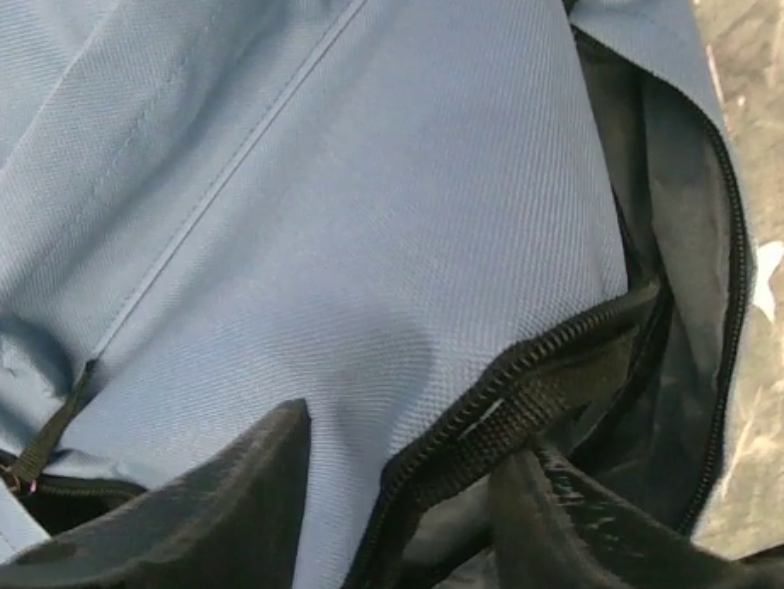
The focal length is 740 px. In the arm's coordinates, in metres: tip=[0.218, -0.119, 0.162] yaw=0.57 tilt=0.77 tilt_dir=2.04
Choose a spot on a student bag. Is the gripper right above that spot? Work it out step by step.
Student bag: pixel (306, 176)
Going straight down, the gripper lands at: (390, 378)
Gap right in the picture ≈ -0.025 m
Gap up in the picture ≈ 0.056 m
Picture right, in the arm's axes = (cos(yaw), sin(yaw)) = (cos(0.57), sin(0.57)) = (0.842, 0.540)
Picture up, in the arm's axes = (-sin(yaw), cos(yaw)) = (-0.540, 0.842)
Move = gap right · picture right + gap up · picture up = -0.025 · (0.842, 0.540) + 0.056 · (-0.540, 0.842) = (-0.051, 0.034) m
Goal = tip + move = (0.218, -0.119) + (-0.051, 0.034) = (0.167, -0.085) m
Length of the move = √((-0.051)² + 0.034²) = 0.061 m
Lined up (within 0.02 m)? 0.061 ≥ 0.02, so no
